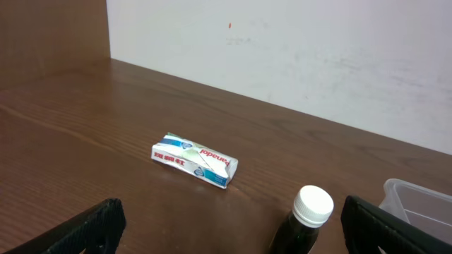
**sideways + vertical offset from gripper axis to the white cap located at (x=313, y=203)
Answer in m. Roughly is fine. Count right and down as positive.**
[0.07, 0.06]

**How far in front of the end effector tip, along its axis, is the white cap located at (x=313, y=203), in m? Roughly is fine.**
0.07

